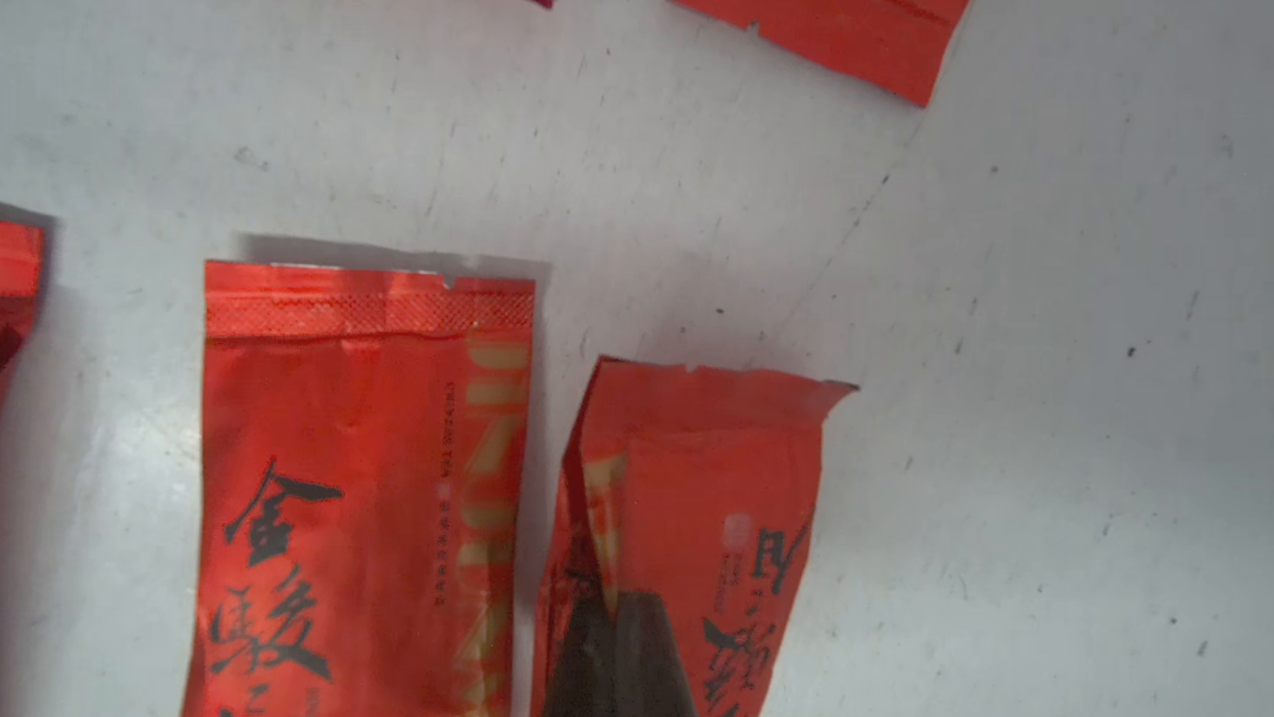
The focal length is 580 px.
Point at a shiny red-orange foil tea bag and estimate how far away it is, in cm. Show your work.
Pixel: (366, 370)
Opposite edges: (203, 522), (513, 541)
Size in pixels = sqrt((513 - 203)^2 + (541 - 522)^2) = 311 px
Actual size ≈ 5.1 cm
Depth = focal length * actual size / size in pixels = 580 * 5.1 / 311 = 9.5 cm
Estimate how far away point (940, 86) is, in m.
0.117
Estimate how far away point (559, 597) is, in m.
0.095
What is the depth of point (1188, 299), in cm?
13.1
